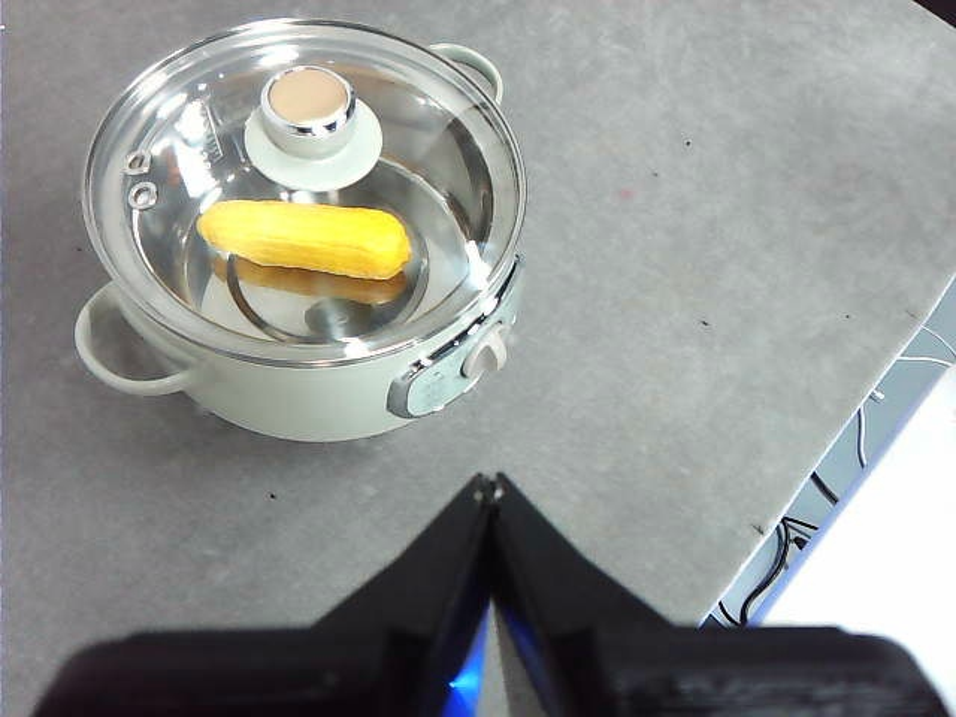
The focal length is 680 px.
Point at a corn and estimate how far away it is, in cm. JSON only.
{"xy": [360, 242], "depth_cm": 43.1}
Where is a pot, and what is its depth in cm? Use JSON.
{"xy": [296, 354], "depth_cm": 34.1}
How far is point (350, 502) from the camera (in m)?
0.448
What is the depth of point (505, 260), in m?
0.384
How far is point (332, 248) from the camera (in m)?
0.429
